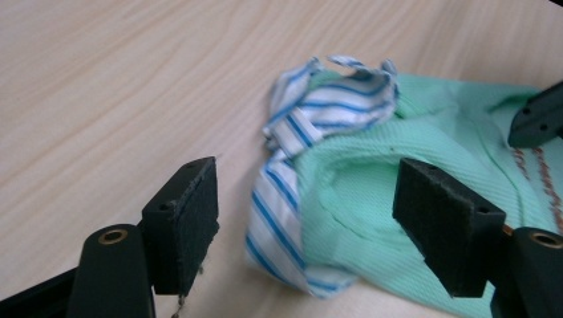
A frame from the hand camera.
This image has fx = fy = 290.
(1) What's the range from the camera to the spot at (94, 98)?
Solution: The camera sees the spot at (94, 98) at a depth of 17.8 centimetres.
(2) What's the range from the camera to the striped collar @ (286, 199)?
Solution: The camera sees the striped collar @ (286, 199) at a depth of 13.6 centimetres.
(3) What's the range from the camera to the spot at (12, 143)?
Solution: The camera sees the spot at (12, 143) at a depth of 15.9 centimetres.
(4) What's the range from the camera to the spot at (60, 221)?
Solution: The camera sees the spot at (60, 221) at a depth of 14.4 centimetres.
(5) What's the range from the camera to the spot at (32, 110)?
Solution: The camera sees the spot at (32, 110) at a depth of 16.9 centimetres.
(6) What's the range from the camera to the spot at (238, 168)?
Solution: The camera sees the spot at (238, 168) at a depth of 16.9 centimetres.
